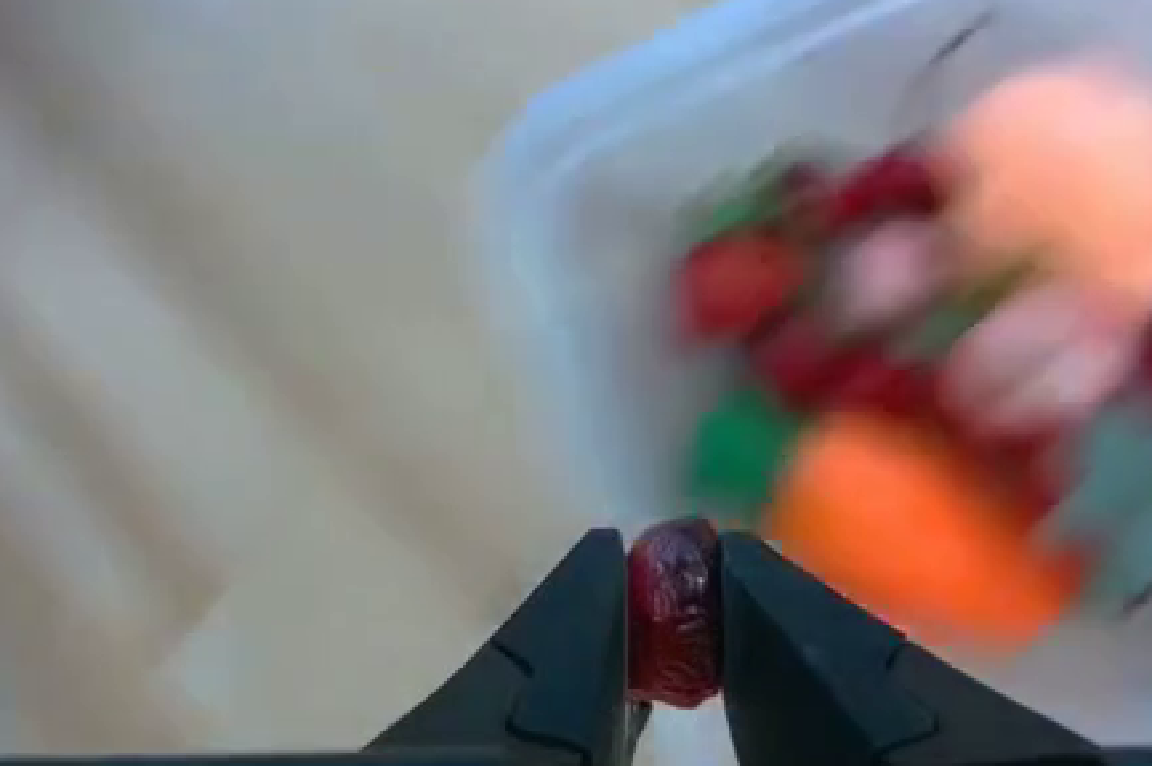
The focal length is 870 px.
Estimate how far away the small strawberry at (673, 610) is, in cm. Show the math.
True span ≈ 2.3 cm
Opposite edges: (673, 522), (673, 706)
Apparent span = 706 − 522 = 184 px
Depth = focal length × true span / apparent span = 870 × 2.3 / 184 = 10.9 cm
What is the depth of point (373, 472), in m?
0.27
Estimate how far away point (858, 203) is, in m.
0.22
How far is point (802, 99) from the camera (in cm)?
25.0
